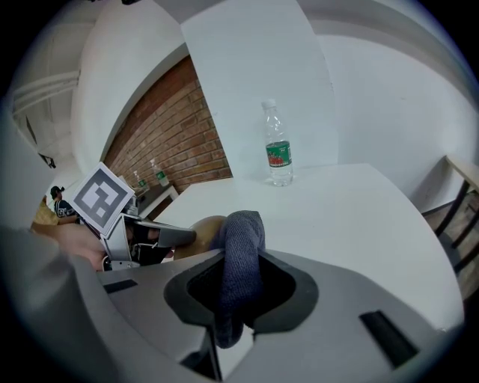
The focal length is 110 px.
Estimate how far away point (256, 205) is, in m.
0.28
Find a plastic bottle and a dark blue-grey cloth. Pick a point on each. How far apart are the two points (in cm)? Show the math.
Plastic bottle: at (278, 150), depth ~ 25.7 cm
Dark blue-grey cloth: at (240, 236), depth ~ 9.6 cm
Gap across the image ~ 16.5 cm
Depth gap = 25.7 - 9.6 = 16.1 cm
Distance = sqrt(gap across the image**2 + depth gap**2) = sqrt(16.5**2 + 16.1**2) = 23.1 cm
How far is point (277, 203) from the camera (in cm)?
26.0
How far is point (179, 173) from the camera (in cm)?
76.7
